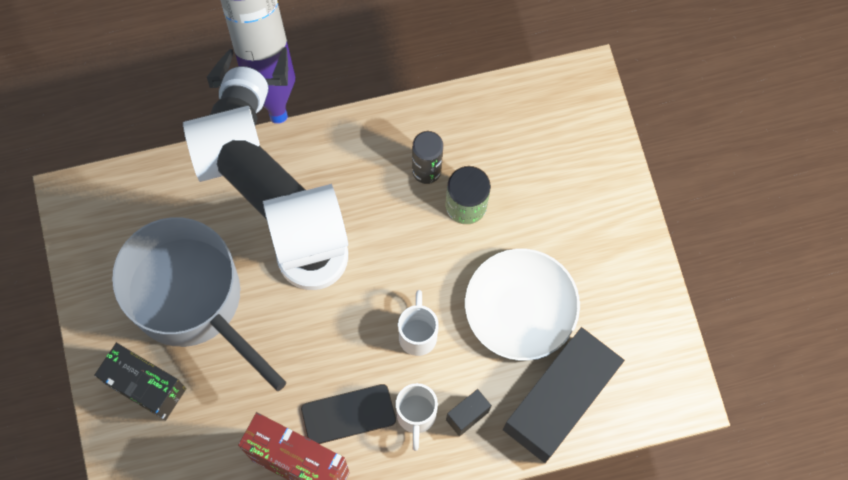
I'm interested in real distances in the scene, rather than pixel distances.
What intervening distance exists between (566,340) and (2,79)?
156.2 cm

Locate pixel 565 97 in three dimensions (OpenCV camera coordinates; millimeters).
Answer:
(257, -259, 2425)

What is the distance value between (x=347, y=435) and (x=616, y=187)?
64.8 centimetres

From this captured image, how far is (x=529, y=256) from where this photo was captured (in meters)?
2.305

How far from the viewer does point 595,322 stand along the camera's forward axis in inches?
90.85

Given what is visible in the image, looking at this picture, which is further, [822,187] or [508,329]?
[822,187]

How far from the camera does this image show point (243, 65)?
2.206m

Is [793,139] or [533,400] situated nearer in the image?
[533,400]

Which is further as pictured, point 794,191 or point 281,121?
point 794,191

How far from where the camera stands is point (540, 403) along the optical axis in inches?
85.56

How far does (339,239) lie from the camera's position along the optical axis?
6.230ft

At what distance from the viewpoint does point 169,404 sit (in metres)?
2.212

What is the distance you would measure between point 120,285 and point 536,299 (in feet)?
2.328

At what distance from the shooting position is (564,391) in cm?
217.9

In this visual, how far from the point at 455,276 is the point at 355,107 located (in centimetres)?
36.3

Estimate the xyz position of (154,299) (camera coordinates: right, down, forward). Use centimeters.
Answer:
(-46.6, 10.3, 230.4)

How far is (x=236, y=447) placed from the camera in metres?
2.238

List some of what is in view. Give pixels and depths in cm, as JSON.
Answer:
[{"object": "bottle", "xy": [260, 46], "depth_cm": 216.8}]
